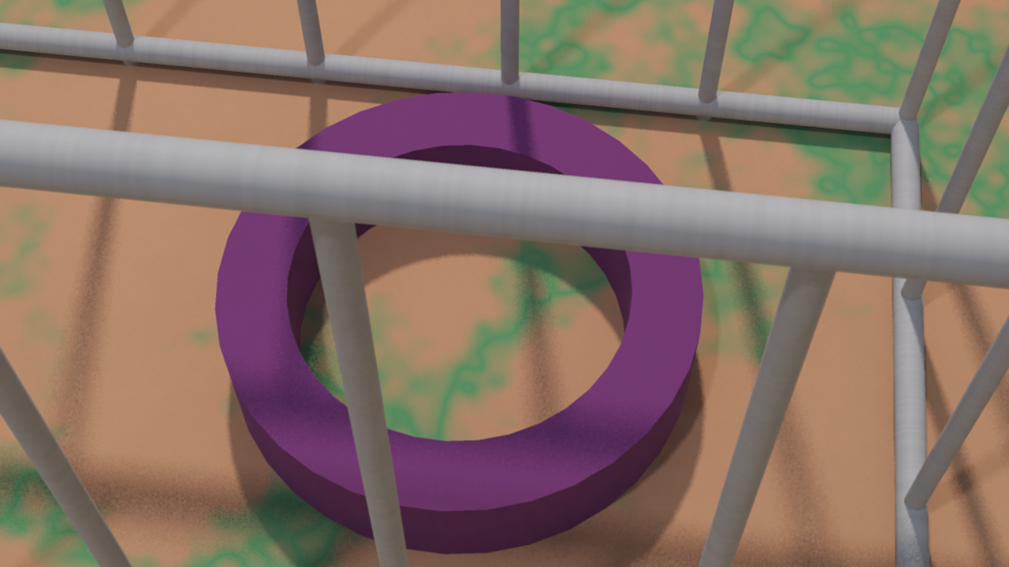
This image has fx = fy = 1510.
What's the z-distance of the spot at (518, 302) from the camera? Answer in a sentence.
The camera depth at the spot at (518, 302) is 14.0 inches.

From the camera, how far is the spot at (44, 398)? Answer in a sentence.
The camera is separated from the spot at (44, 398) by 13.5 inches.

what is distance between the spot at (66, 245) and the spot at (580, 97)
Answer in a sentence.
Between the spot at (66, 245) and the spot at (580, 97), the distance is 5.2 inches.

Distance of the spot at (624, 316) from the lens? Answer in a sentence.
Looking through the camera, the spot at (624, 316) is about 13.8 inches away.

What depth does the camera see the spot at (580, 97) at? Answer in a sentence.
The camera depth at the spot at (580, 97) is 15.0 inches.

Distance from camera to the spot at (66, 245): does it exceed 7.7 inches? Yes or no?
yes

